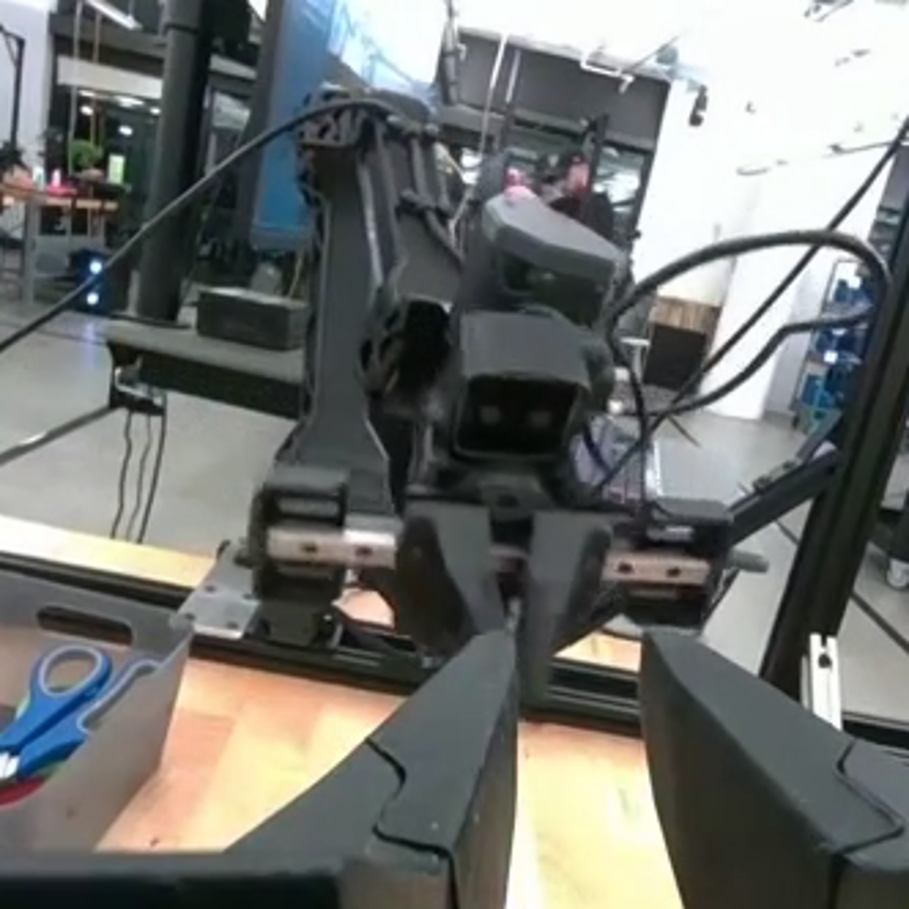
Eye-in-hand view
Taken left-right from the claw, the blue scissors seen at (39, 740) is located 234 mm left.
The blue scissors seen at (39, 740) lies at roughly 436 mm from the camera.
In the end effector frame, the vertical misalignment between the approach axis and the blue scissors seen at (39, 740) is 205 mm down.
